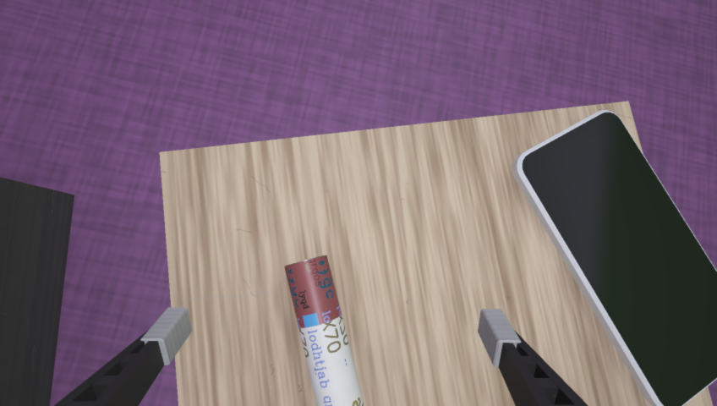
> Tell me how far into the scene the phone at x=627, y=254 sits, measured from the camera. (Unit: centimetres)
Around 18.3 centimetres.
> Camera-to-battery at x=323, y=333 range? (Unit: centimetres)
Around 14.8 centimetres.
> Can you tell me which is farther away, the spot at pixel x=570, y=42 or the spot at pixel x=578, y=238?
The spot at pixel x=570, y=42.
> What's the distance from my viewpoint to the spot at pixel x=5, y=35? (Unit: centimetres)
Around 17.3 centimetres.
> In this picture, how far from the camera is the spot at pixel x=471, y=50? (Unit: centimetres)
Around 20.1 centimetres.
